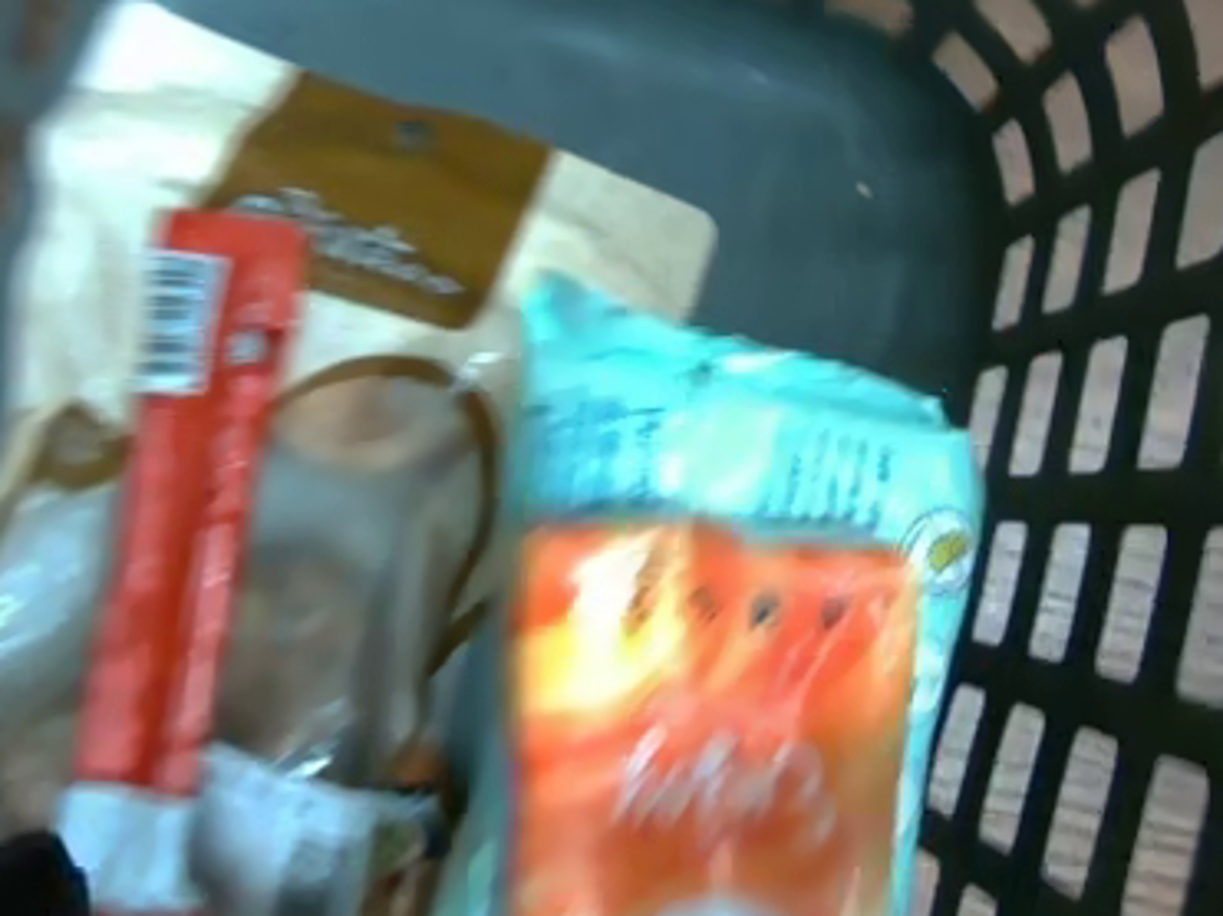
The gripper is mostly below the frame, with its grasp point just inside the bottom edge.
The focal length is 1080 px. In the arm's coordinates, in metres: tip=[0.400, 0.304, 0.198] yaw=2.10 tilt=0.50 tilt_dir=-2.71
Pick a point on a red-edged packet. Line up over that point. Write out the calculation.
Red-edged packet: pixel (225, 261)
Where the gripper would land: (604, 790)
Gap right in the picture ~ -0.083 m
Gap up in the picture ~ 0.095 m
Picture right, in the arm's axes = (cos(yaw), sin(yaw)) = (cos(2.10), sin(2.10)) = (-0.505, 0.863)
Picture up, in the arm's axes = (-sin(yaw), cos(yaw)) = (-0.863, -0.505)
Move = gap right * picture right + gap up * picture up = -0.083 * (-0.505, 0.863) + 0.095 * (-0.863, -0.505) = (-0.040, -0.120) m
Target = tip + move = (0.400, 0.304) + (-0.040, -0.120) = (0.360, 0.184) m
Length of the move = sqrt((-0.040)**2 + (-0.120)**2) = 0.126 m
Lined up before moving (within 0.02 m)? 0.126 >= 0.02, so no
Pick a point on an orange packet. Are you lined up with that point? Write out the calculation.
Orange packet: pixel (710, 673)
Where the gripper would land: (604, 790)
Gap right in the picture ~ 0.014 m
Gap up in the picture ~ 0.015 m
Picture right, in the arm's axes = (cos(yaw), sin(yaw)) = (cos(2.10), sin(2.10)) = (-0.505, 0.863)
Picture up, in the arm's axes = (-sin(yaw), cos(yaw)) = (-0.863, -0.505)
Move = gap right * picture right + gap up * picture up = 0.014 * (-0.505, 0.863) + 0.015 * (-0.863, -0.505) = (-0.020, 0.005) m
Target = tip + move = (0.400, 0.304) + (-0.020, 0.005) = (0.380, 0.309) m
Length of the move = sqrt((-0.020)**2 + 0.005**2) = 0.021 m
Lined up (within 0.02 m)? 0.021 >= 0.02, so no
